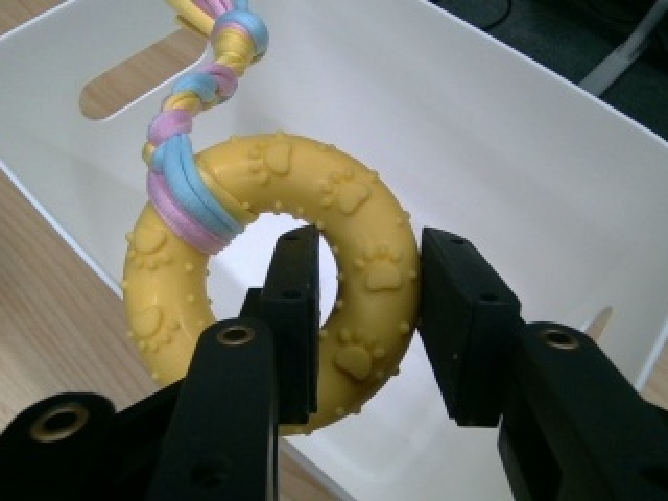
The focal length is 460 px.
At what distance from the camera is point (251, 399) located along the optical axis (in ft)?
0.188

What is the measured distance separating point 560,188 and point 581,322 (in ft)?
0.212

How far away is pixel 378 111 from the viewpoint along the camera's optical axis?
27.3 centimetres

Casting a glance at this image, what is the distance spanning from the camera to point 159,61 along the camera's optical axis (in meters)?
0.385

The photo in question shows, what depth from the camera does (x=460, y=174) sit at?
261 millimetres

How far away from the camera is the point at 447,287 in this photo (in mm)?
82

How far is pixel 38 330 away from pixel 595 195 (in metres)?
0.316

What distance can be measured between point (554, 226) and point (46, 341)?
0.974 ft

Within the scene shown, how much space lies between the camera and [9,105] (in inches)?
7.61

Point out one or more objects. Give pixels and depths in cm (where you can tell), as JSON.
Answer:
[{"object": "white bin", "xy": [623, 157], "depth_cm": 19.0}, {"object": "yellow ring toy", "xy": [378, 274]}]

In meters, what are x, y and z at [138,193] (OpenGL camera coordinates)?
(-0.125, 0.037, -0.289)

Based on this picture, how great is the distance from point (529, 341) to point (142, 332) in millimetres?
74

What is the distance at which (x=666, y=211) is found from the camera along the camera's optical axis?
0.589ft

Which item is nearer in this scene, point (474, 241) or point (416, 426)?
point (416, 426)

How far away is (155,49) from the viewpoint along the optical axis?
1.283ft

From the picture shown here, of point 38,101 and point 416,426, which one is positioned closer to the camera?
point 38,101

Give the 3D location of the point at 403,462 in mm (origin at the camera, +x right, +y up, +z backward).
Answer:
(39, -117, -250)

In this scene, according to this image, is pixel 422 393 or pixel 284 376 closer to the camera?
pixel 284 376
